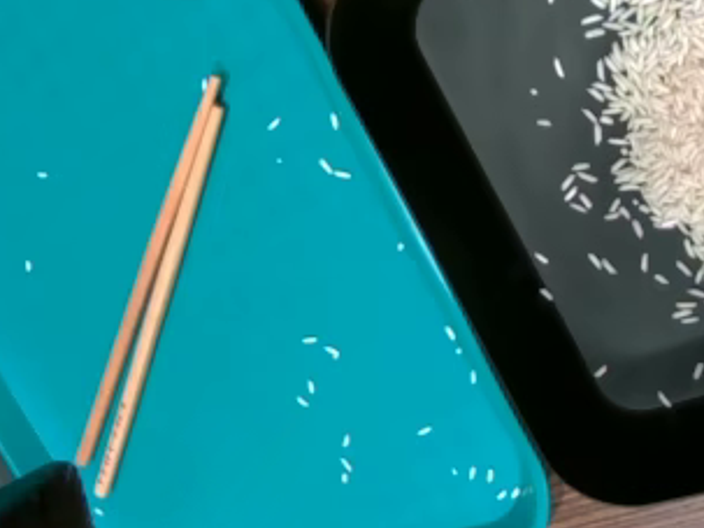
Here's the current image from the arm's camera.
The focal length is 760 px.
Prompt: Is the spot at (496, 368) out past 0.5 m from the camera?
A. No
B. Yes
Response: A. No

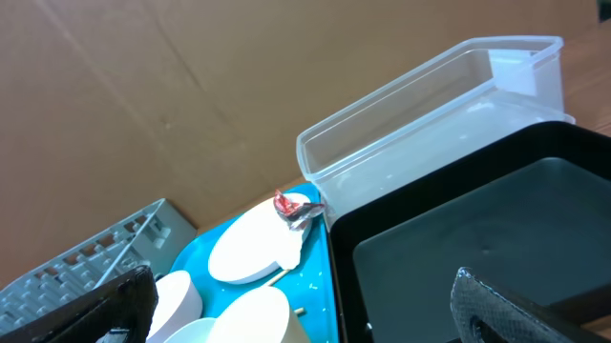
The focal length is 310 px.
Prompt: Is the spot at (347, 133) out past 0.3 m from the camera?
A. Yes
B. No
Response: A. Yes

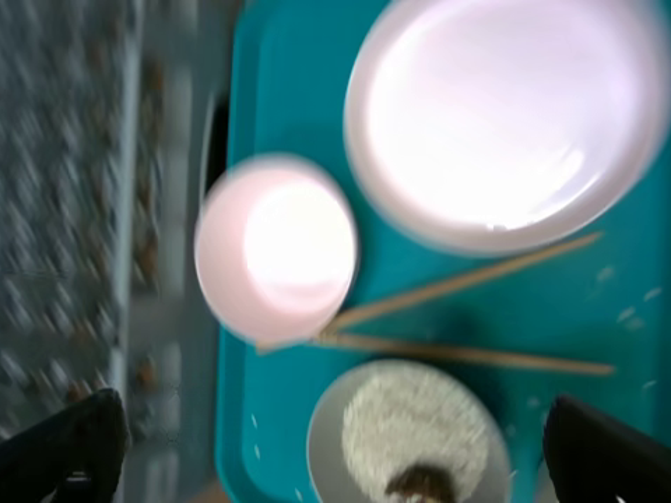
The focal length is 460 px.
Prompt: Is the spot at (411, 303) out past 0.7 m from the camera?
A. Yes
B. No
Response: B. No

